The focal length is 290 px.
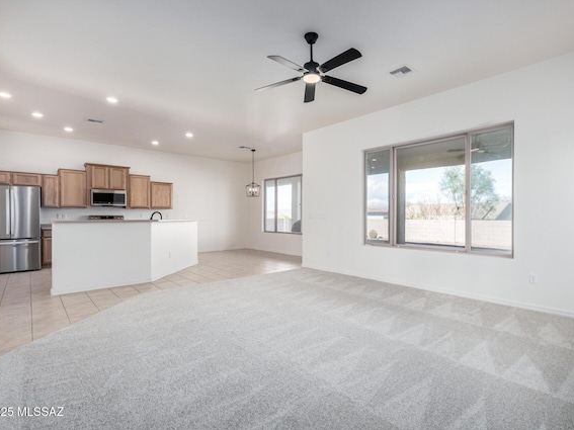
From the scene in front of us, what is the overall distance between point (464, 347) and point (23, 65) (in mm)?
5922

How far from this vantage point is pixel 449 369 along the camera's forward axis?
7.34ft

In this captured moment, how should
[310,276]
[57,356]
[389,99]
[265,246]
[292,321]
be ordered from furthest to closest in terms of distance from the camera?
[265,246] → [310,276] → [389,99] → [292,321] → [57,356]

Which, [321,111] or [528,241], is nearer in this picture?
[528,241]

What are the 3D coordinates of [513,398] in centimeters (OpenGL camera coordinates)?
(151, -122, -188)

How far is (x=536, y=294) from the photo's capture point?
11.7 ft

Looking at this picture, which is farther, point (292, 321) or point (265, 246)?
point (265, 246)

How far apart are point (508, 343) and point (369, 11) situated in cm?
338

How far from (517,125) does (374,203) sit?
2541 millimetres

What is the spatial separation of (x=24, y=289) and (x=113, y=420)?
454 centimetres

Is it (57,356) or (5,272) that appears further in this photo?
(5,272)

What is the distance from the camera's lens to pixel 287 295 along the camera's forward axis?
4.38 metres

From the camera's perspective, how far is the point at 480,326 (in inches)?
122

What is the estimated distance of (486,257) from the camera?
400 cm

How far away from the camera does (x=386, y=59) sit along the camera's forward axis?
3.51m

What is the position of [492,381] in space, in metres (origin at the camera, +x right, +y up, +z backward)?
(1.50, -1.22, -2.07)

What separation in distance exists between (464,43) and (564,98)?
1.50 m

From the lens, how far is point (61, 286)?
463 cm

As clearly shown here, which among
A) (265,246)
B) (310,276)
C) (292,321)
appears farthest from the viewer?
(265,246)

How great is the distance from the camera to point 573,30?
289 centimetres

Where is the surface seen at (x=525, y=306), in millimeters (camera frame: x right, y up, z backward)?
(3077, -1171, -3623)

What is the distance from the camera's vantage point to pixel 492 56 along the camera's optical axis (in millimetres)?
3397

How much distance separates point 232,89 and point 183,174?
5404 millimetres
